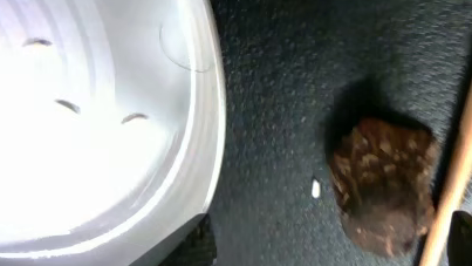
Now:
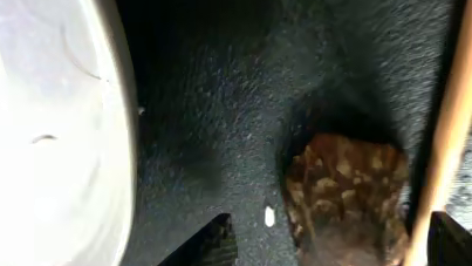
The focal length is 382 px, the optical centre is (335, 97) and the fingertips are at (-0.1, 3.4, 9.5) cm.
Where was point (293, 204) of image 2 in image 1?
[340, 176]
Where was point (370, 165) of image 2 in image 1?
[407, 145]
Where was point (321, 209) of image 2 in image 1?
[366, 180]
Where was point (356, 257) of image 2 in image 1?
[396, 219]
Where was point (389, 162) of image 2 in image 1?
[422, 143]
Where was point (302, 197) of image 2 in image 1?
[349, 170]
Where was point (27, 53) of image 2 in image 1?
[131, 49]
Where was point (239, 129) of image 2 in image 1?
[295, 113]
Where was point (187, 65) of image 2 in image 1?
[256, 58]
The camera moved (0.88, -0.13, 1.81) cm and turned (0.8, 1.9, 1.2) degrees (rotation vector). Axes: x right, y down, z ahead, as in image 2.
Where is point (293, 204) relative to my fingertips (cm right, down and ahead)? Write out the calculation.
Match in image 1: (340, 176)
Lens distortion: small
With the camera's turn undone = (340, 176) rotated by (-0.8, -1.9, -1.2) degrees = (329, 182)
Parallax in x = 329 − 293 = 36 px
Pixels from centre = 329 − 335 = -6 px
Depth = (focal length × move right − pixels from centre × move ahead) ÷ parallax = (382 × 0.88 − (-6) × 1.81) ÷ 36 = (336.16 − (-10.86)) ÷ 36 = 347.02 ÷ 36 = 9.6 cm
Right of the camera = (x − centre x) × depth ÷ focal length = (293 − 335) × 9.6 ÷ 382 = -1.1 cm
Down from the camera = (y − centre y) × depth ÷ focal length = (204 − 97) × 9.6 ÷ 382 = 2.7 cm
From the fingertips = (right, down, depth) − fingertips = (-1.1, 2.7, 9.6) − (-0.1, 3.4, 9.5) = (-1.0, -0.7, 0.1) cm
Would the fingertips close on that exact spot? yes
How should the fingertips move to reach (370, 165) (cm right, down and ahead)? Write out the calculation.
Match in image 1: (407, 145)
Lens distortion: small
With the camera's turn undone = (407, 145) rotated by (-0.8, -1.9, -1.2) degrees = (395, 149)
Parallax in x = 395 − 370 = 25 px
Pixels from centre = 395 − 335 = 60 px
Depth = (focal length × move right − pixels from centre × move ahead) ÷ parallax = (382 × 0.88 − 60 × 1.81) ÷ 25 = (336.16 − 108.6) ÷ 25 = 227.56 ÷ 25 = 9.1 cm
Right of the camera = (x − centre x) × depth ÷ focal length = (370 − 335) × 9.1 ÷ 382 = 0.8 cm
Down from the camera = (y − centre y) × depth ÷ focal length = (165 − 97) × 9.1 ÷ 382 = 1.6 cm
From the fingertips = (right, down, depth) − fingertips = (0.8, 1.6, 9.1) − (-0.1, 3.4, 9.5) = (0.9, -1.8, -0.4) cm
Would the fingertips close on that exact spot? maybe
